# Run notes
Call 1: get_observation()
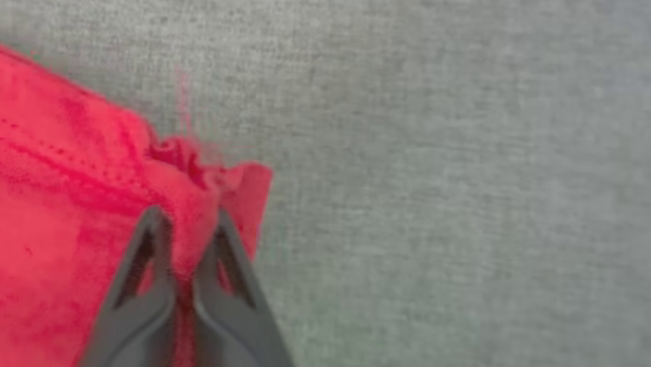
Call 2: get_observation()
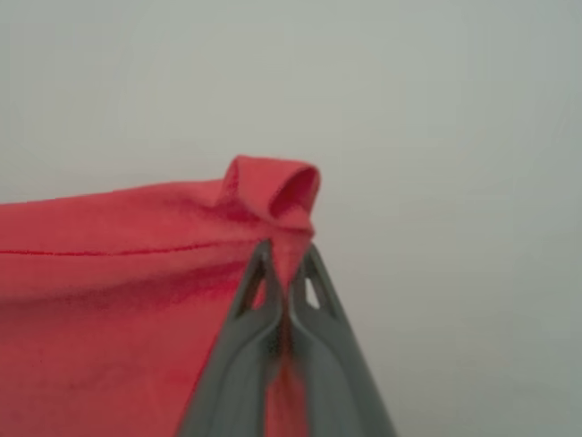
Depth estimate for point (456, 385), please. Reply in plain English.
Maybe 0.361m.
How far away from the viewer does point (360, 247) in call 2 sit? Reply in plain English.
Estimated at 0.312m.
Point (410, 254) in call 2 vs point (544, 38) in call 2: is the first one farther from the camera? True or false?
True.
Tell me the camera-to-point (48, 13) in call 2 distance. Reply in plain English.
0.288m from the camera.
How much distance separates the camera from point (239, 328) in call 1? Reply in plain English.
Maybe 0.076m.
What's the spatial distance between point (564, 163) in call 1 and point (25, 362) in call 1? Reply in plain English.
About 0.131m.
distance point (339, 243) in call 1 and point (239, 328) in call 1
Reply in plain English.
It's about 0.062m.
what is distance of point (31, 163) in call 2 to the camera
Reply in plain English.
0.304m or so.
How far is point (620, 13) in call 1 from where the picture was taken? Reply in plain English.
0.156m from the camera.
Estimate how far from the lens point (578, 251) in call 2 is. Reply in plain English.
Approximately 0.298m.
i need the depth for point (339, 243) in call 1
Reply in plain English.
Approximately 0.136m.
